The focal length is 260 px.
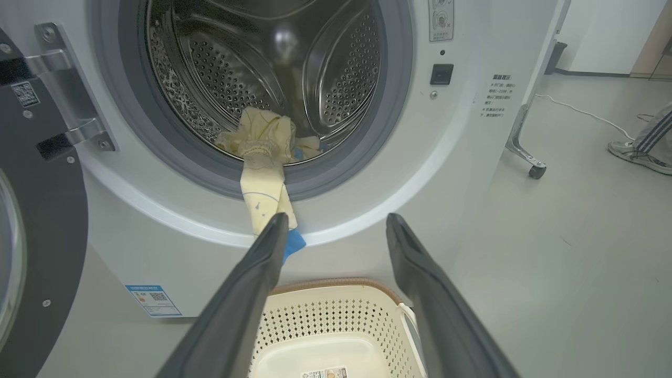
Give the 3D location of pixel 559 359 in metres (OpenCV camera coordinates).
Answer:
(0.433, 0.341, 0.467)

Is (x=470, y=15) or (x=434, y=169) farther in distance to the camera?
(x=434, y=169)

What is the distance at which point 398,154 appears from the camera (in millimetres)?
344

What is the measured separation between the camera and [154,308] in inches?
19.13

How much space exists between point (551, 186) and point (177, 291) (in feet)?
4.097

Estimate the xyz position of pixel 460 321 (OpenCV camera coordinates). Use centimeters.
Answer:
(3.0, 3.3, 6.0)

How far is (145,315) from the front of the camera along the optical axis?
0.533 metres

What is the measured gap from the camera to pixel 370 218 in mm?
390

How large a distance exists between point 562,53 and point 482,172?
3.490 m

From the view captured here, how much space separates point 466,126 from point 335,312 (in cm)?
39.2

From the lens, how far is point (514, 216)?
82.1 cm

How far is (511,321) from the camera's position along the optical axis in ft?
1.752

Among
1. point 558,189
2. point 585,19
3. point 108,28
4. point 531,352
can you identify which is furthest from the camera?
point 585,19

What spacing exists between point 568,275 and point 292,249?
71.7 cm

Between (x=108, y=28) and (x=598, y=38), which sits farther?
(x=598, y=38)

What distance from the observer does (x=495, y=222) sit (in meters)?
0.799

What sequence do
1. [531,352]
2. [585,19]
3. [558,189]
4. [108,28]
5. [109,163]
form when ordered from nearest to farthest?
1. [108,28]
2. [109,163]
3. [531,352]
4. [558,189]
5. [585,19]

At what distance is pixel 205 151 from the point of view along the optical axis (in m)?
0.365

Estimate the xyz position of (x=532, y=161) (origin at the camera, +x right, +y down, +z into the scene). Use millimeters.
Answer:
(788, -85, 1007)

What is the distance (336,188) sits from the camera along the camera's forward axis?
374mm

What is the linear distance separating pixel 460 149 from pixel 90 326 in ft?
2.552

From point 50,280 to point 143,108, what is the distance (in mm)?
203

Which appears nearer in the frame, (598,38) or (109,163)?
(109,163)
